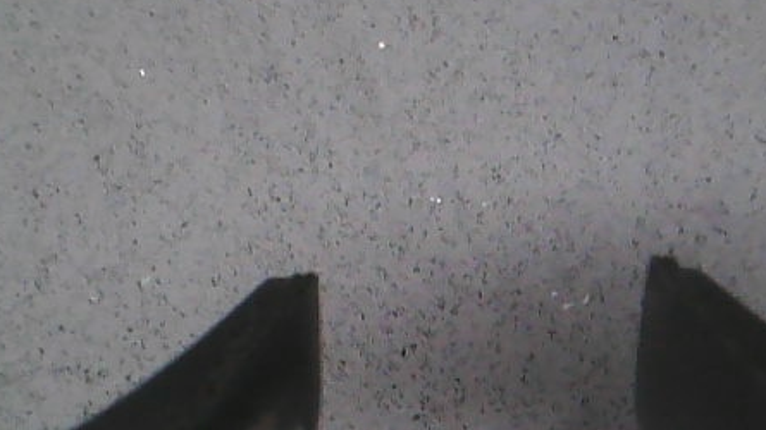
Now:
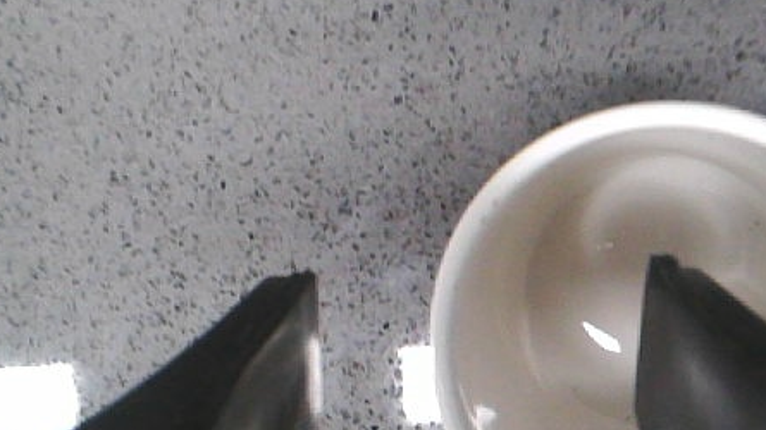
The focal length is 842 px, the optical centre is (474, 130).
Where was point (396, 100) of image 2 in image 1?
[416, 417]
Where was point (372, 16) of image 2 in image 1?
[401, 352]
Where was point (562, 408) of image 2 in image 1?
out of view
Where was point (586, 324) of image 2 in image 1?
out of view
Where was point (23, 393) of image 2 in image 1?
out of view
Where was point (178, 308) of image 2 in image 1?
out of view
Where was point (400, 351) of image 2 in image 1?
out of view
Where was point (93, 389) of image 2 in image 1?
out of view
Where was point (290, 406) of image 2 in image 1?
on the gripper
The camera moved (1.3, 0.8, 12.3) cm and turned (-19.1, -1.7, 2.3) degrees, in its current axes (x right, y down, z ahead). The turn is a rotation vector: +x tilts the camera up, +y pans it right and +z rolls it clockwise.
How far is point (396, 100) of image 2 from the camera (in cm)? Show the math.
In image 1: (416, 417)
Lens distortion: small
Without the rotation = (416, 417) rotated by (19.1, 1.7, -2.3) degrees = (449, 127)
Shift in x = 449 - 396 = 53 px
Pixels from centre = 449 - 474 = -25 px
Depth = (focal length · move right - pixels from centre · move ahead) / shift = (842 · 1.3 - (-25) · 12.3) / 53 = (1094.6 - (-307.5)) / 53 = 1402.1 / 53 = 26.5 cm
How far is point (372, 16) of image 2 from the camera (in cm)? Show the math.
In image 1: (401, 352)
Lens distortion: small
Without the rotation = (401, 352) rotated by (19.1, 1.7, -2.3) degrees = (431, 68)
Shift in x = 431 - 372 = 59 px
Pixels from centre = 431 - 474 = -43 px
Depth = (focal length · move right - pixels from centre · move ahead) / shift = (842 · 1.3 - (-43) · 12.3) / 59 = (1094.6 - (-528.9)) / 59 = 1623.5 / 59 = 27.5 cm
